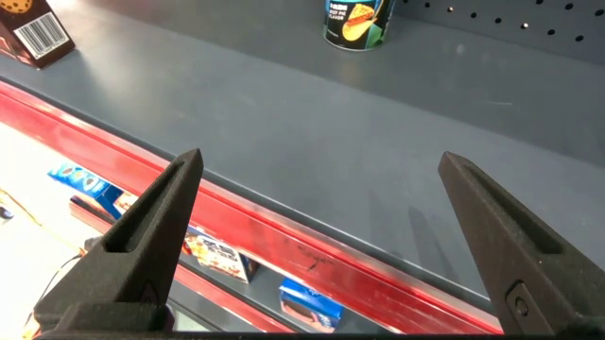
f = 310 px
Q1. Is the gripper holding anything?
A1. No, it's empty.

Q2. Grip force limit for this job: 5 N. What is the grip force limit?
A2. The grip force limit is 5 N.

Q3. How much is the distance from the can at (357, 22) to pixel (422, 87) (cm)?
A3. Just about 8.8 centimeters.

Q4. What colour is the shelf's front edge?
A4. The shelf's front edge is red.

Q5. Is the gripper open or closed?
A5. It is open.

